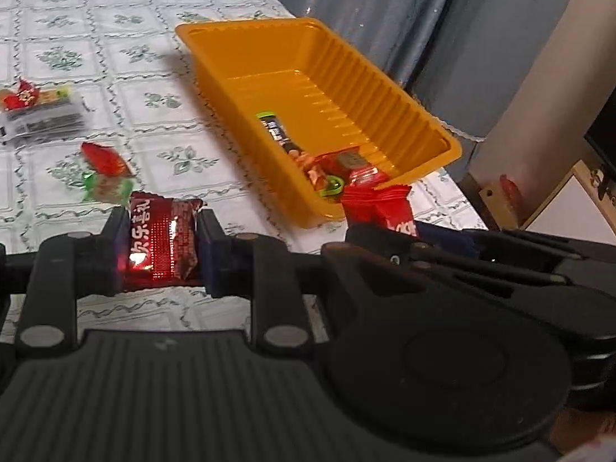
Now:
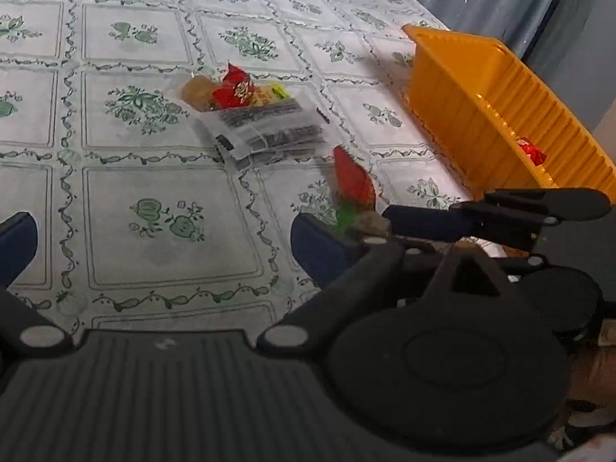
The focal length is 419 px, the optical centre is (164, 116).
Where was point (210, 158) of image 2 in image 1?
[0, 143]
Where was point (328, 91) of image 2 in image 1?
[115, 87]
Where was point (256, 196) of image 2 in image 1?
[23, 164]
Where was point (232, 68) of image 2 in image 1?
[22, 82]
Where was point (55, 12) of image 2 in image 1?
out of view
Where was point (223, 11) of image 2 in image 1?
[48, 36]
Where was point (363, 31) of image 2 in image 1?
hidden
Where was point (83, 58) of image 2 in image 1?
out of view
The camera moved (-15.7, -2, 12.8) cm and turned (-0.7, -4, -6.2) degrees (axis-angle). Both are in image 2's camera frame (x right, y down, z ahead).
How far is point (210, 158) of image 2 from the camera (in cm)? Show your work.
Match in image 1: (0, 143)
Lens distortion: too large to triangulate
Depth by eye: about 25.3 cm
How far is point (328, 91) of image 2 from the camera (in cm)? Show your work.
Match in image 1: (115, 87)
Lens distortion: too large to triangulate
Depth by eye: about 33.4 cm
